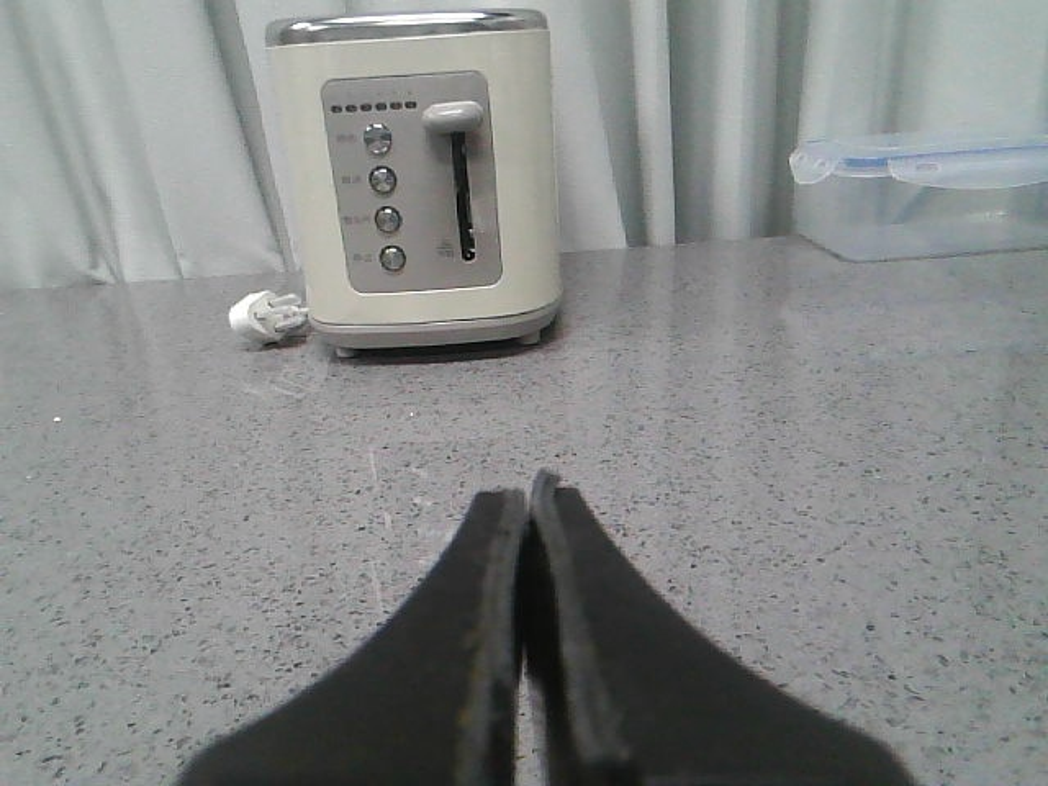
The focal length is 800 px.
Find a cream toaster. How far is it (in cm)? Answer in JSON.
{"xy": [420, 182], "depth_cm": 41.0}
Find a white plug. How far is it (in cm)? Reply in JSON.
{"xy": [266, 313], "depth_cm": 48.4}
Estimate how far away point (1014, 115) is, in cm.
67.3
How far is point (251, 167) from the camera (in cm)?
65.5
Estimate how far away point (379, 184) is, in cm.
41.0
